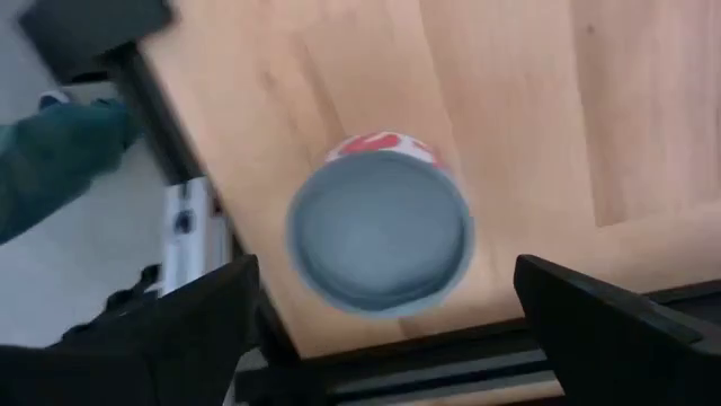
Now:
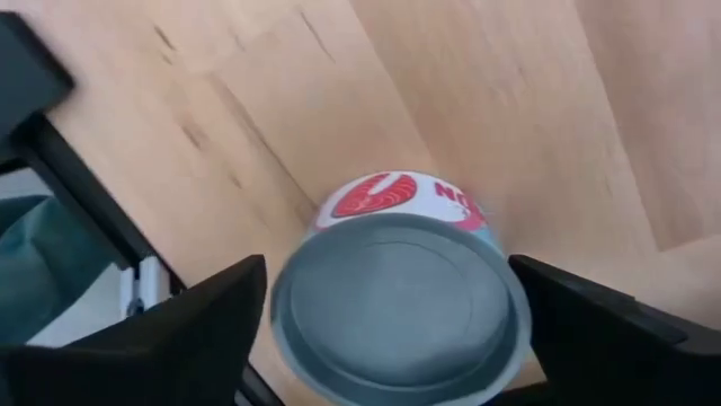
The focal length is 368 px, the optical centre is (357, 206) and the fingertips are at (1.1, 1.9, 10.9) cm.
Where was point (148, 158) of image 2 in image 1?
[222, 91]
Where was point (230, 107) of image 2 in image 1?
[303, 62]
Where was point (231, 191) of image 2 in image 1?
[286, 129]
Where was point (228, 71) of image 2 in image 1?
[309, 34]
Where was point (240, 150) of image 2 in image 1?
[303, 98]
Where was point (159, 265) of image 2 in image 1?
[206, 189]
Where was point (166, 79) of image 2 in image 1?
[256, 31]
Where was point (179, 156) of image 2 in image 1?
[250, 94]
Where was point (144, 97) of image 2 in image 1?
[233, 41]
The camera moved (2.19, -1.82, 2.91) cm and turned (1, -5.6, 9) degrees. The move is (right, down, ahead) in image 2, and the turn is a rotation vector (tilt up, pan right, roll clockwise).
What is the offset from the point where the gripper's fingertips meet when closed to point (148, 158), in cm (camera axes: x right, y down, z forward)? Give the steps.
Same point in image 1: (222, 91)
Lens distortion: small
Without the rotation = (222, 91) rotated by (-1, 5.6, -9) degrees = (247, 120)
Shift in x = 247 - 148 = 99 px
Pixels from centre = 247 - 357 = -110 px
Depth = (focal length * move right - pixels from centre * move ahead) / shift = (368 * 2.19 - (-110) * 2.91) / 99 = (805.92 - (-320.1)) / 99 = 1126.02 / 99 = 11.4 cm
Right of the camera = (x - centre x) * depth / focal length = (148 - 357) * 11.4 / 368 = -6.5 cm
Down from the camera = (y - centre y) * depth / focal length = (158 - 206) * 11.4 / 368 = -1.5 cm
From the fingertips = (right, down, depth) - fingertips = (-6.5, -1.5, 11.4) - (1.1, 1.9, 10.9) = (-7.6, -3.4, 0.5) cm
Between the fingers? no
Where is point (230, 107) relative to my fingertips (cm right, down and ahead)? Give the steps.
Same point in image 1: (303, 62)
Lens distortion: small
Without the rotation = (303, 62) rotated by (-1, 5.6, -9) degrees = (319, 78)
Shift in x = 319 - 230 = 89 px
Pixels from centre = 319 - 357 = -38 px
Depth = (focal length * move right - pixels from centre * move ahead) / shift = (368 * 2.19 - (-38) * 2.91) / 89 = (805.92 - (-110.58)) / 89 = 916.5 / 89 = 10.3 cm
Right of the camera = (x - centre x) * depth / focal length = (230 - 357) * 10.3 / 368 = -3.6 cm
Down from the camera = (y - centre y) * depth / focal length = (107 - 206) * 10.3 / 368 = -2.8 cm
From the fingertips = (right, down, depth) - fingertips = (-3.6, -2.8, 10.3) - (1.1, 1.9, 10.9) = (-4.7, -4.7, -0.6) cm
Between the fingers? no
